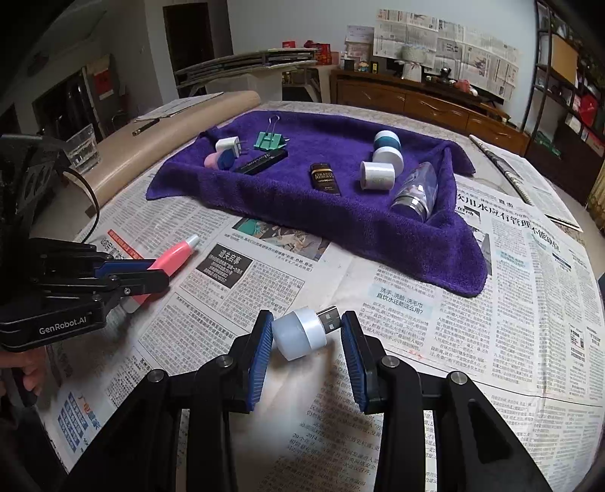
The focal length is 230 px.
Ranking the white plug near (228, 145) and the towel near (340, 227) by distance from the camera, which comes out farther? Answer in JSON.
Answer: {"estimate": "white plug"}
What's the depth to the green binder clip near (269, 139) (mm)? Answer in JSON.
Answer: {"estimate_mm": 294}
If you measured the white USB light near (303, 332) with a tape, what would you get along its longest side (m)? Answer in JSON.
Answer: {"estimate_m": 0.038}
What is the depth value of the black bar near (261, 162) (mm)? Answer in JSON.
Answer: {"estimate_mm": 258}
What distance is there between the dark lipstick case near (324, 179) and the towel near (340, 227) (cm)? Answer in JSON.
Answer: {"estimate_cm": 7.6}
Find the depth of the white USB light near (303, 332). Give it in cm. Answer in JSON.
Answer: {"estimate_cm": 11.2}
